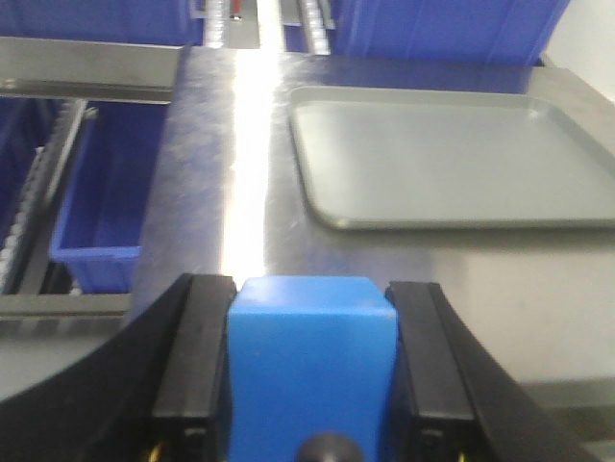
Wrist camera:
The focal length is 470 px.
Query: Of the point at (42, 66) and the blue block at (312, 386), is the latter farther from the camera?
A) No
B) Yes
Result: A) No
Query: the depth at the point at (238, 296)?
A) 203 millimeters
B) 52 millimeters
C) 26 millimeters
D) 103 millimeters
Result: D) 103 millimeters
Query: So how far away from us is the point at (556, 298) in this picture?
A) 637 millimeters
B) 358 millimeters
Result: B) 358 millimeters
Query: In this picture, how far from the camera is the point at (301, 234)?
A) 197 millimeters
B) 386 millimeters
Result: B) 386 millimeters
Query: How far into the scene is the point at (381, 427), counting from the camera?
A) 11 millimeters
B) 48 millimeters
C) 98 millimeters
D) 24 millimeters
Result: C) 98 millimeters
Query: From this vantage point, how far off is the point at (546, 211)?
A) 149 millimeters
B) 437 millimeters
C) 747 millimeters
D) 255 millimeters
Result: B) 437 millimeters
